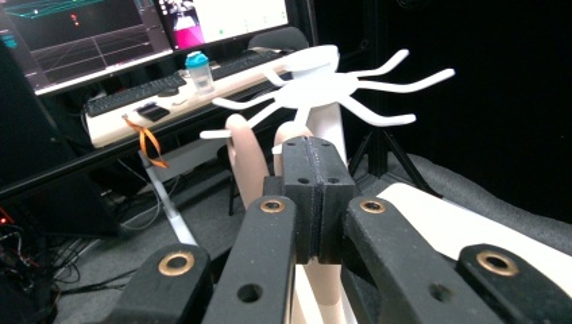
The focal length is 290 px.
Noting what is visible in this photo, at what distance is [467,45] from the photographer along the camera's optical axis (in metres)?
1.113

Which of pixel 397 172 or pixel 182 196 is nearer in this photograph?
pixel 397 172

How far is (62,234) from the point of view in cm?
163.8

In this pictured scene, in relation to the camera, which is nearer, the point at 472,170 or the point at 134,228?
the point at 472,170

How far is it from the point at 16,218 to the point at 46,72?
886 millimetres

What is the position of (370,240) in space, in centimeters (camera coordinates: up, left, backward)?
(-1.7, -1.8, -6.4)

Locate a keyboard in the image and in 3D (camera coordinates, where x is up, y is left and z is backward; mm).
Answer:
(136,93), at (313, 681, -1334)

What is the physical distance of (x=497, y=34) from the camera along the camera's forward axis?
3.339 feet

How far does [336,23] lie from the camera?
151.1 cm

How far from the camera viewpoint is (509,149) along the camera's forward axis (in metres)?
1.178

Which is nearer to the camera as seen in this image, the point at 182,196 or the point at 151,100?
the point at 151,100

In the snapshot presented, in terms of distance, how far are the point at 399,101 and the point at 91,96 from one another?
152.5 centimetres

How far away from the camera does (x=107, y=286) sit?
141.0 cm

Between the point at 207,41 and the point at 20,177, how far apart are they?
1.039 m

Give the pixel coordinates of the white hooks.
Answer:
[324,84]

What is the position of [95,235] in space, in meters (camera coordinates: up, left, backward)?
(-0.393, 1.022, -1.559)

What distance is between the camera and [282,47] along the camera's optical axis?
5.667 feet

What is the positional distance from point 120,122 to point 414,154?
4.743ft

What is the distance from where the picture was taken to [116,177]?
186.4 centimetres
